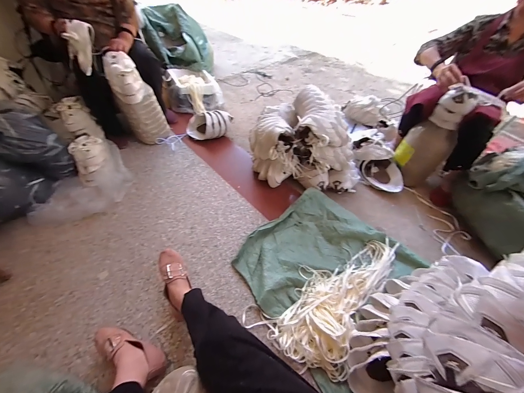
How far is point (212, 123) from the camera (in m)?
1.282
